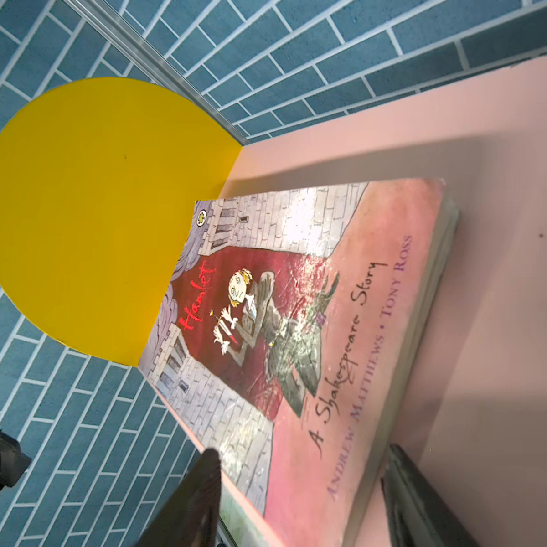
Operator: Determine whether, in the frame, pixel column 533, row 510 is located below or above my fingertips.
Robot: below
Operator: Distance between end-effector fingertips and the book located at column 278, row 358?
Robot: 2.1in
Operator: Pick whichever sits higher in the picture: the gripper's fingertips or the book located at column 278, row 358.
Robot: the book located at column 278, row 358
